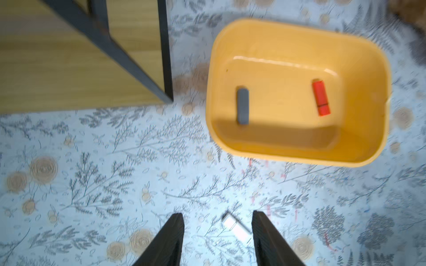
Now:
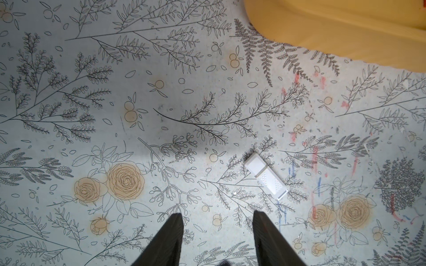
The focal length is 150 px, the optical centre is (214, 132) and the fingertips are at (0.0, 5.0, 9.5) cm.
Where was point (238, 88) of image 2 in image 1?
[214, 172]
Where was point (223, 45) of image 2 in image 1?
[202, 147]
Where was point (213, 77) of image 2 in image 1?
[198, 167]
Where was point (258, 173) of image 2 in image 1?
[232, 227]
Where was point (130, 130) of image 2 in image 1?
[146, 206]
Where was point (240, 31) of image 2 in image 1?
[212, 138]
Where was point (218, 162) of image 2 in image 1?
[204, 222]
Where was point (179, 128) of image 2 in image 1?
[177, 201]
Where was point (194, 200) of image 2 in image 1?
[190, 251]
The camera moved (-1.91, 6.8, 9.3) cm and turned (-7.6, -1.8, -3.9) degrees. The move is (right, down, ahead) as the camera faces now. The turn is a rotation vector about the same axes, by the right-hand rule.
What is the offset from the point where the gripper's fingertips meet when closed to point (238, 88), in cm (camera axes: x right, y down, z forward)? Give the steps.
Match in image 1: (214, 172)
Lens distortion: small, but non-square pixels can throw off triangulation
Depth by eye ≈ 14.8 cm
Right of the camera ≈ 2.4 cm
Down from the camera ≈ -4.1 cm
From the fingertips = (right, down, depth) - fingertips = (2.4, -4.1, 14.8) - (0.0, 5.0, 9.5) = (2.4, -9.1, 5.3) cm
Between the fingers? no
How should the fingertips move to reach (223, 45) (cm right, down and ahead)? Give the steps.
Match in image 1: (202, 147)
Lens distortion: small, but non-square pixels can throw off triangulation
Depth by eye ≈ 14.2 cm
Right of the camera ≈ 0.8 cm
Down from the camera ≈ -7.8 cm
From the fingertips = (right, down, depth) - fingertips = (0.8, -7.8, 14.2) - (0.0, 5.0, 9.5) = (0.8, -12.8, 4.7) cm
Between the fingers? no
